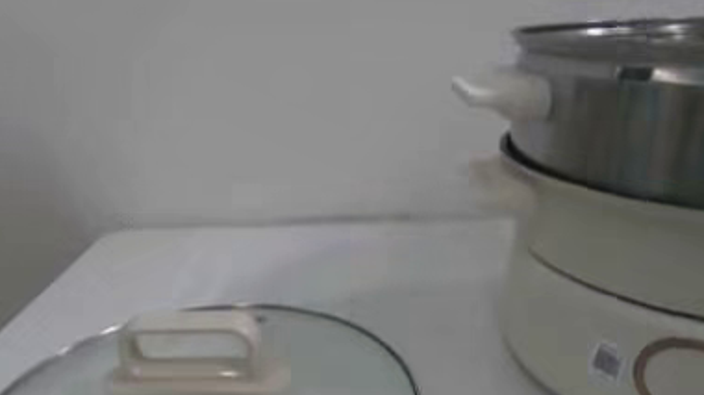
Q1. wondering how long the handle at x=504, y=89 is
A rough figure will do.
A1. around 53 millimetres

Q2. Tell me the distance between the camera and the handle at x=504, y=89. A rough figure will do.
A2. It's roughly 342 millimetres from the lens.

